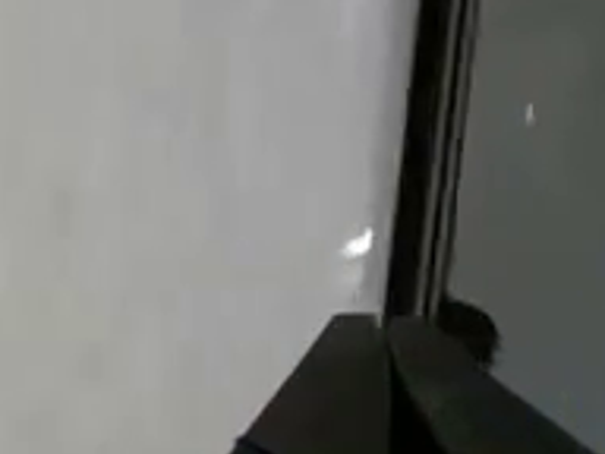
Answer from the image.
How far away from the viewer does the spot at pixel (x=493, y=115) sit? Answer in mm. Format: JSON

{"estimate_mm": 2102}

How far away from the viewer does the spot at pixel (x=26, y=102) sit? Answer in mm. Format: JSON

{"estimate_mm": 351}

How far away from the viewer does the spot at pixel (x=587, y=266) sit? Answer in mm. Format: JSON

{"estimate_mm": 2537}

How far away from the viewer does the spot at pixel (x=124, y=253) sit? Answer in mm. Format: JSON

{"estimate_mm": 395}

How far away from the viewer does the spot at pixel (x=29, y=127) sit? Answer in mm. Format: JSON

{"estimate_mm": 353}

